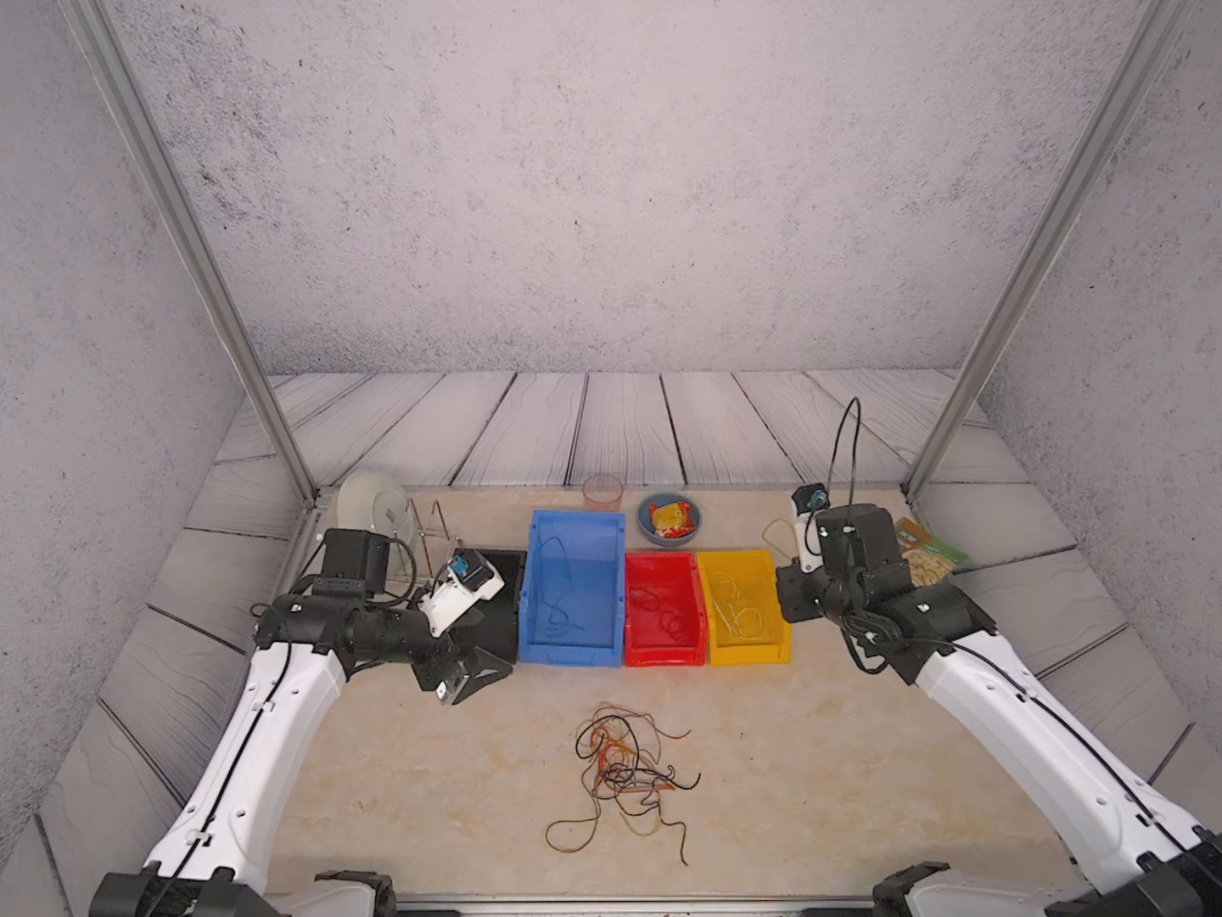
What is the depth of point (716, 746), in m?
0.904
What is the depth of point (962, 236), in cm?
91.1
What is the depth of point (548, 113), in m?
0.801
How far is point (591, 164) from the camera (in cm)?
84.2
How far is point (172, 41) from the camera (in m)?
0.739
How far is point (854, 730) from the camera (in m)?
0.924
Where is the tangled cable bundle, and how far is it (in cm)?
(619, 747), 88.2 cm
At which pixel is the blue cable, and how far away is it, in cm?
(568, 565), 110.9 cm
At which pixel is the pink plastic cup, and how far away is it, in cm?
(606, 494), 115.3 cm
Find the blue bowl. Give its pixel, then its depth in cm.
(659, 499), 116.8 cm
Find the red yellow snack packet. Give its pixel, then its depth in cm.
(675, 520), 113.6 cm
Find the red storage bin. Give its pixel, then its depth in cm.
(664, 629), 103.1 cm
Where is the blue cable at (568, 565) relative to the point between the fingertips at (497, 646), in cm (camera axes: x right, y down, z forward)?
7.8, -7.9, 35.6
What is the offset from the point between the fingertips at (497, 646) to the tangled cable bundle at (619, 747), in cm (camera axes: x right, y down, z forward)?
15.1, 16.1, 12.9
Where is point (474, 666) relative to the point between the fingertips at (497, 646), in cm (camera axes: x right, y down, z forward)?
-1.1, 0.4, -9.8
